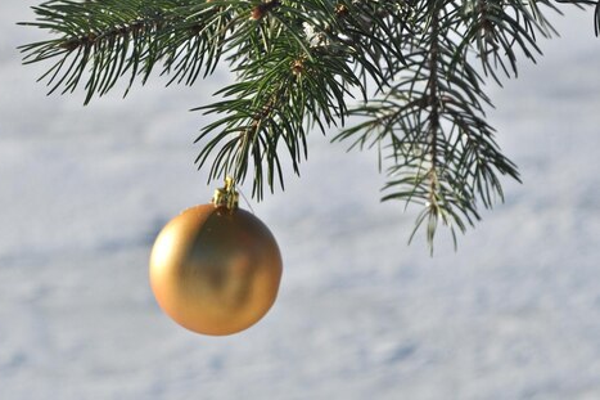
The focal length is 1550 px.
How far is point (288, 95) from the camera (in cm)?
65.3
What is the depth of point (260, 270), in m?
0.690
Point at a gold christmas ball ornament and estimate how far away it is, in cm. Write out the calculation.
Position in the image: (216, 266)
Endpoints: (208, 335), (226, 179)
Span in the image = √((226 − 208)² + (335 − 179)²) = 157 px
True span ≈ 7.0 cm
Depth = focal length × true span ÷ span in the image = 1550 × 7.0 ÷ 157 = 69.1 cm
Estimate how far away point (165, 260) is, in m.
0.696
